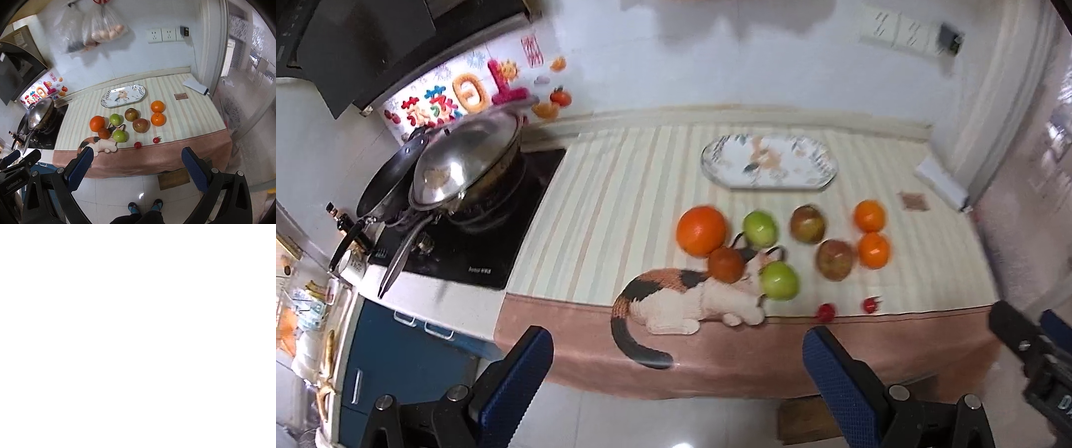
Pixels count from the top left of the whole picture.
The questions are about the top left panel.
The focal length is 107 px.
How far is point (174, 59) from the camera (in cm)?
61.8
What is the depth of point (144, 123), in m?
0.45
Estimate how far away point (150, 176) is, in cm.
102.3
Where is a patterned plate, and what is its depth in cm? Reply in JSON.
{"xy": [110, 94], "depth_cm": 67.5}
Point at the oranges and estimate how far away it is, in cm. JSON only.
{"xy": [157, 119], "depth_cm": 45.6}
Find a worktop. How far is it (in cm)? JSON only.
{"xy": [189, 118], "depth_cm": 46.7}
